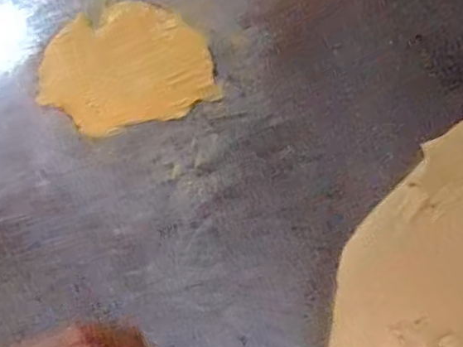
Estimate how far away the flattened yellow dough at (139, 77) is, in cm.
41.6
